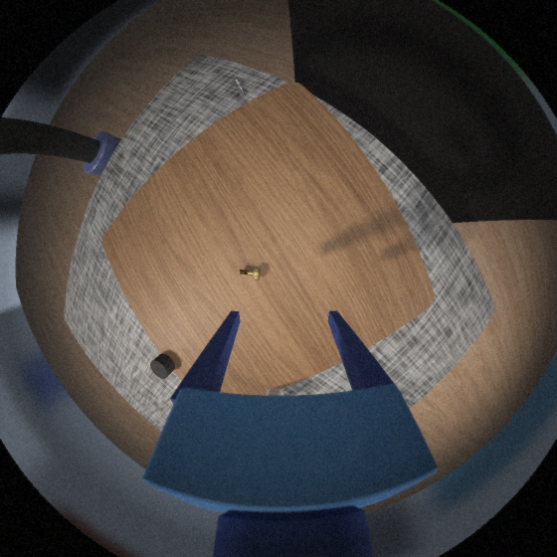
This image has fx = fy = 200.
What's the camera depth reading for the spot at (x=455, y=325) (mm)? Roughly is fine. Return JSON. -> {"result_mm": 221}
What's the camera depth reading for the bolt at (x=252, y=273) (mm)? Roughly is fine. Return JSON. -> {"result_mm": 228}
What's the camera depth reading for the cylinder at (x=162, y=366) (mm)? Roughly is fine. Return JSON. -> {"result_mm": 256}
